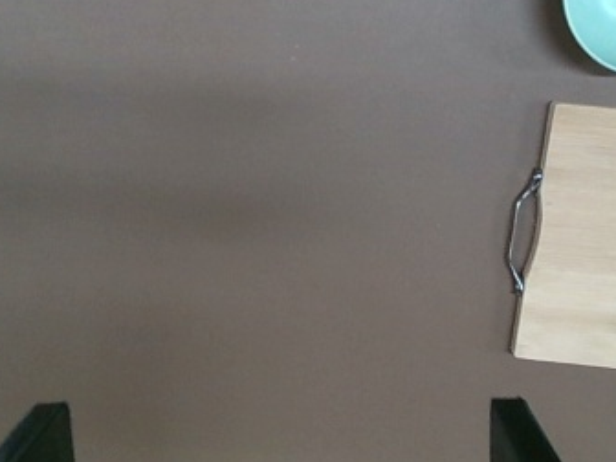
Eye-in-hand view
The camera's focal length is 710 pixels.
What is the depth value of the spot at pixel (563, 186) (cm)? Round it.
61

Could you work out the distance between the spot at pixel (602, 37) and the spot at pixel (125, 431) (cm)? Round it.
57

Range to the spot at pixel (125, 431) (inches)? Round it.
28

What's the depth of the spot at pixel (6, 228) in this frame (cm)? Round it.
67

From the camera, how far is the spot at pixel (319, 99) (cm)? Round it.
61

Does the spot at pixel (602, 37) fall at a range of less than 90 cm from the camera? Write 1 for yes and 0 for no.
1

